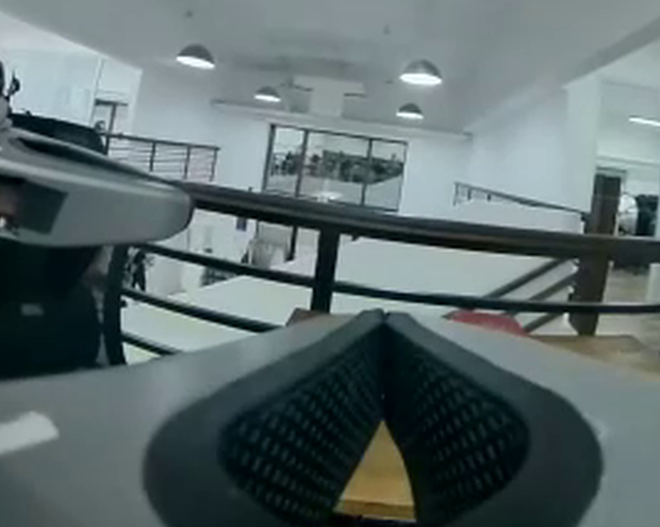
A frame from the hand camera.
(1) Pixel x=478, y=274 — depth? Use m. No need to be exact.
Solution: 2.52
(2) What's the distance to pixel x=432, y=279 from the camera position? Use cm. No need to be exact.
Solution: 255
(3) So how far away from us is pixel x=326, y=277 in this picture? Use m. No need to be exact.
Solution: 1.12
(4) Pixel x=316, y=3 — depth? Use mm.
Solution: 3772
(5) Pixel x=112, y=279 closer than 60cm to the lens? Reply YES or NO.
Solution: NO
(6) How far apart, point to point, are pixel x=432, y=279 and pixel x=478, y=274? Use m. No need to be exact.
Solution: 0.33
